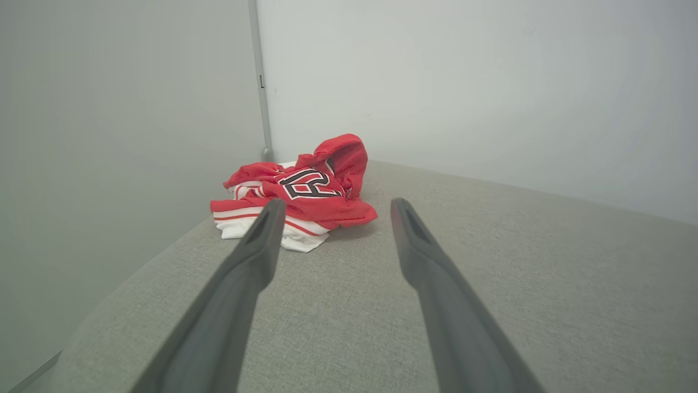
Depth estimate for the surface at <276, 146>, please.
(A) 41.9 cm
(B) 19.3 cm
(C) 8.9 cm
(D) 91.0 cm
D
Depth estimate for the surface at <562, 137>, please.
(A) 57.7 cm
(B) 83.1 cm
A
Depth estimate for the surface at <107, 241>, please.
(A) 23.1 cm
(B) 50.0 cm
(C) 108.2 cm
B
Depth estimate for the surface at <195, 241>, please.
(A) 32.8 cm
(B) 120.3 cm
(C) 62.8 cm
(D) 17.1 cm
A
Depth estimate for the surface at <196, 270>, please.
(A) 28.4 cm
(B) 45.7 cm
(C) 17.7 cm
A
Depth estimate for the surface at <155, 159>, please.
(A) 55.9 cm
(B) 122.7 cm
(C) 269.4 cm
A
